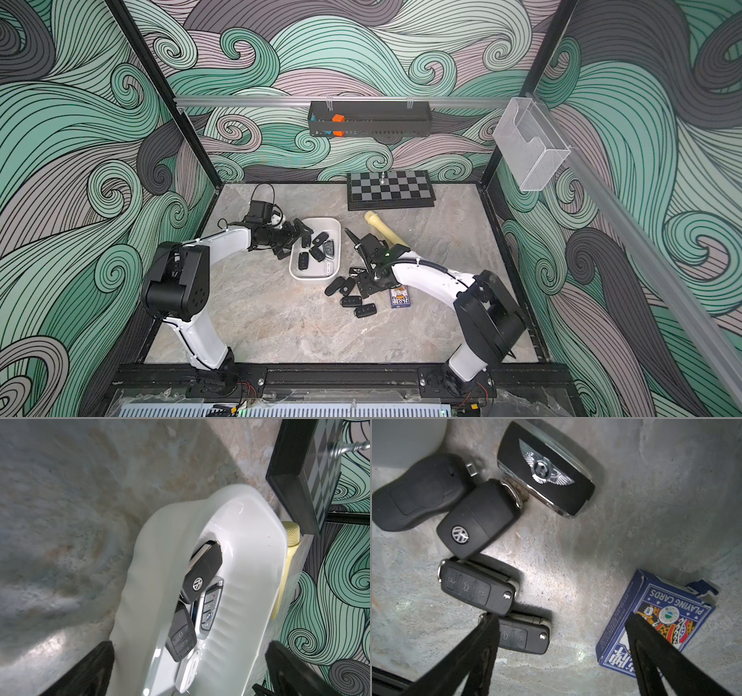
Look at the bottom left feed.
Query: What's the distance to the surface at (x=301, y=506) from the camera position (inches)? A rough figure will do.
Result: 11
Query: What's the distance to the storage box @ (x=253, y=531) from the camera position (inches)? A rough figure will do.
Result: 6
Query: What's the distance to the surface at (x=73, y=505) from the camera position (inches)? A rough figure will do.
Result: 3
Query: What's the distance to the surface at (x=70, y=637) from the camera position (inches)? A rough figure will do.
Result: 4
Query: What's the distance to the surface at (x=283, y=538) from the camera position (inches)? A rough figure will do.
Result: 6
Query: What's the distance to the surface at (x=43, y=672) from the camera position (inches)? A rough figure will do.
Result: 4
